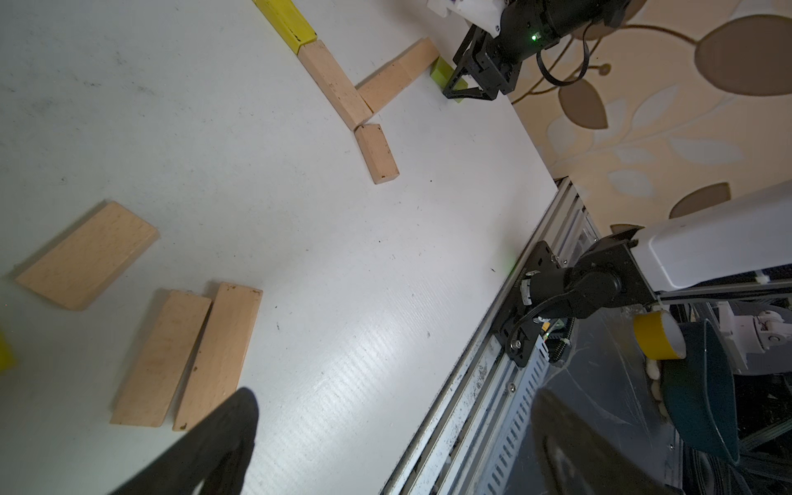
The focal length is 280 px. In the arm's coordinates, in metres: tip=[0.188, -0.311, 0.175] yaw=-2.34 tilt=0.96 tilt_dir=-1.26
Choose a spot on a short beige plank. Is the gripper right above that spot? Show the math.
Short beige plank: at (149, 389)
Going straight down, the gripper lands at: (285, 374)
Gap right in the image ≈ -0.081 m
Gap up in the image ≈ -0.004 m
Image right, in the arm's axes = (cos(yaw), sin(yaw)) = (cos(-2.34), sin(-2.34)) = (-0.696, -0.718)
Image up, in the arm's axes = (-sin(yaw), cos(yaw)) = (0.718, -0.696)
Move = gap right × image right + gap up × image up = -0.081 × (-0.696, -0.718) + (-0.004) × (0.718, -0.696) = (0.054, 0.061) m
Target = tip + move = (0.188, -0.311) + (0.054, 0.061) = (0.242, -0.250) m
Length of the move = √(0.054² + 0.061²) = 0.081 m
Lined up (within 0.02 m)? 0.081 ≥ 0.02, so no
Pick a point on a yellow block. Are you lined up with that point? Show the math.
Yellow block: at (295, 23)
Going straight down, the gripper lands at: (285, 374)
Gap right in the image ≈ -0.035 m (measured in the arm's xy plane; from this camera angle, the point appears right of the landing spot)
Gap up in the image ≈ 0.309 m
Image right, in the arm's axes = (cos(yaw), sin(yaw)) = (cos(-2.34), sin(-2.34)) = (-0.696, -0.718)
Image up, in the arm's axes = (-sin(yaw), cos(yaw)) = (0.718, -0.696)
Move = gap right × image right + gap up × image up = -0.035 × (-0.696, -0.718) + 0.309 × (0.718, -0.696) = (0.246, -0.190) m
Target = tip + move = (0.188, -0.311) + (0.246, -0.190) = (0.434, -0.501) m
Length of the move = √(0.246² + (-0.190)²) = 0.311 m
Lined up (within 0.02 m)? 0.311 ≥ 0.02, so no
